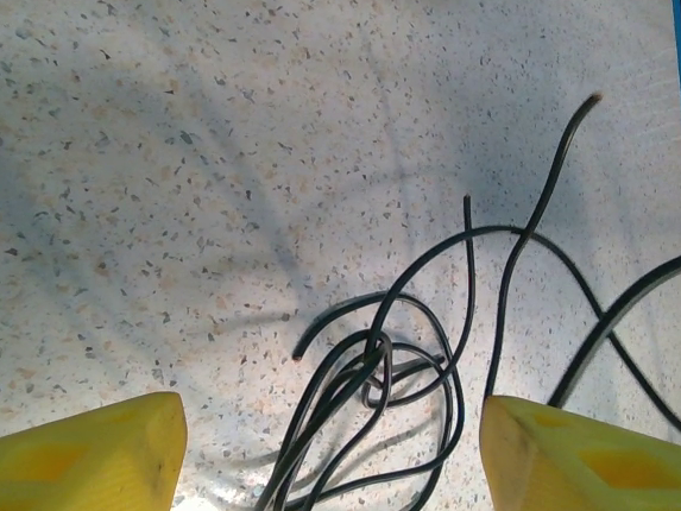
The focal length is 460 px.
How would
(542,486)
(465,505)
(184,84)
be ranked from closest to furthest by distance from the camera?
(542,486) → (184,84) → (465,505)

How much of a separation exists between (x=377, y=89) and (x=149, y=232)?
0.415 ft

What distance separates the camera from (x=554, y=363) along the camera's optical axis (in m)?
0.304

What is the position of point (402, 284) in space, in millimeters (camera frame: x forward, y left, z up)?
(208, -27, -13)

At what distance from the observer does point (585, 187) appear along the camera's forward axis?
351mm

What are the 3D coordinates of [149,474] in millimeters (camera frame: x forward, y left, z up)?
(77, 32, -37)

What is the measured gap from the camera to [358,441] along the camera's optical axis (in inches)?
7.53

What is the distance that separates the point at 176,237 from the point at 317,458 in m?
0.102

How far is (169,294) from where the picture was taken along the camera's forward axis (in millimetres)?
149

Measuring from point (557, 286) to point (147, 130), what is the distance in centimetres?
27.4

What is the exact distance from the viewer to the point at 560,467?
6.5 cm

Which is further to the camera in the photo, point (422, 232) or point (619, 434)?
point (422, 232)

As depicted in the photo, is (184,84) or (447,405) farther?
(447,405)

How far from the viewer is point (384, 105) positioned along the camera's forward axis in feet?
0.716

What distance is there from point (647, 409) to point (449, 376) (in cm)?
27.0

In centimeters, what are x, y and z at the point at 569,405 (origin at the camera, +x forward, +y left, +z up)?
(31.4, -15.3, -10.1)

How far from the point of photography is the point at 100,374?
0.134 meters

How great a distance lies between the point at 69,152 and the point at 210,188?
4.5cm

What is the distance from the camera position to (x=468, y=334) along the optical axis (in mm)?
244

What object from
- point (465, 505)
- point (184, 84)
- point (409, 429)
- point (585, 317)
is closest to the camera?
point (184, 84)

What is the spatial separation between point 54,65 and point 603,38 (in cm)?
42.3

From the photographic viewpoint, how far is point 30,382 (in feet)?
0.404
